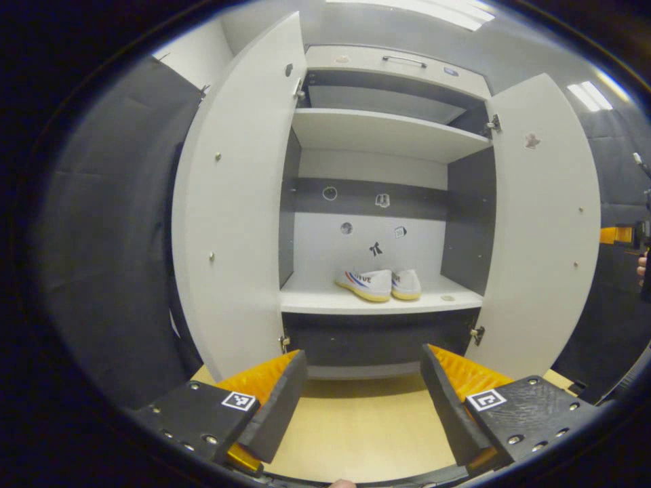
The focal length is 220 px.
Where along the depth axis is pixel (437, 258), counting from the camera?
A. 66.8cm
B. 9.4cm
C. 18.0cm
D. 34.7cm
A.
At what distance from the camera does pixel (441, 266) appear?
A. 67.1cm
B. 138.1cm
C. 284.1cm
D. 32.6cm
A.
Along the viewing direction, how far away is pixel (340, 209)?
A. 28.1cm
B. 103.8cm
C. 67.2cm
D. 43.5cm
C.
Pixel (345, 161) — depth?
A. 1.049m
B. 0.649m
B.
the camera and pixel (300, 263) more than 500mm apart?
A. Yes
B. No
A.
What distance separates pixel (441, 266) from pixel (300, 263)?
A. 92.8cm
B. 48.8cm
B.
